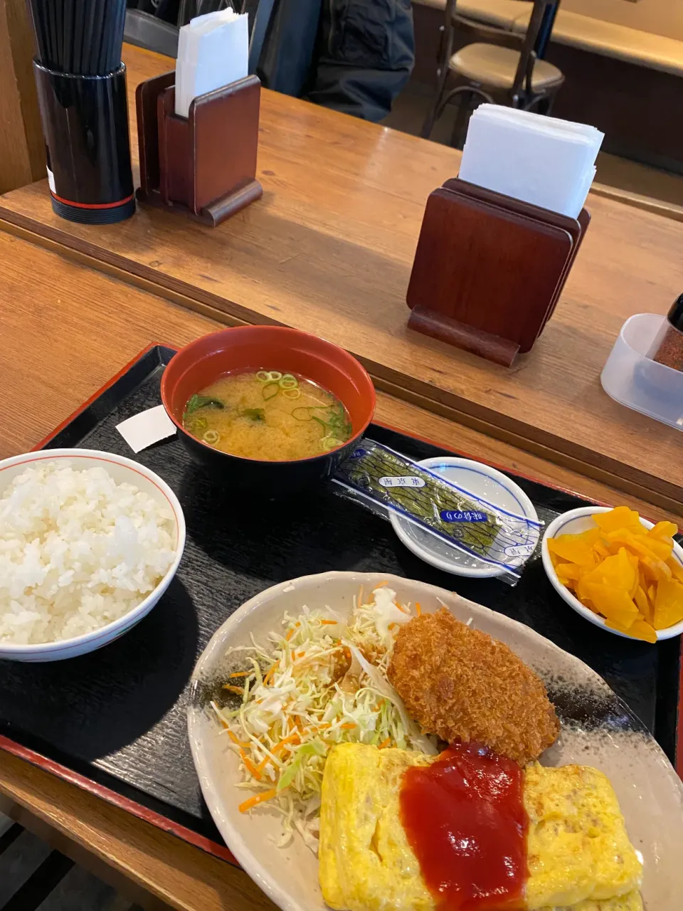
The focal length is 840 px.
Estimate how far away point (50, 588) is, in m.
0.36
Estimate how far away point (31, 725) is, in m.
0.36
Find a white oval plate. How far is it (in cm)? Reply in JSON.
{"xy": [478, 487], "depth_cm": 47.0}
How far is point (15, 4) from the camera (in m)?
0.56
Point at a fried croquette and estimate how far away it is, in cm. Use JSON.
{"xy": [470, 688], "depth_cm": 36.5}
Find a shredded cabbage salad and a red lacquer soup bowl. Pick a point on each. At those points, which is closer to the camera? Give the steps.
Shredded cabbage salad: at (315, 704), depth ~ 37.7 cm
Red lacquer soup bowl: at (256, 359), depth ~ 47.3 cm
Compare the depths: 37.7 < 47.3
Answer: shredded cabbage salad
